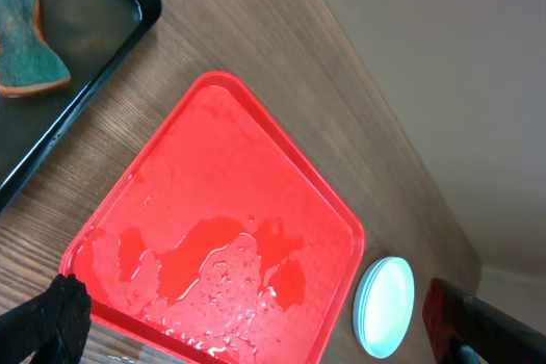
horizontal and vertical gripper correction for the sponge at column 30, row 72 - left by 18 cm / up by 3 cm
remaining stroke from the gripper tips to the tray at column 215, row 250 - 26 cm
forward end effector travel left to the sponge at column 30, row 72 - 20 cm
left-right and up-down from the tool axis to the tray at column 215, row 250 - left by 5 cm / down by 19 cm
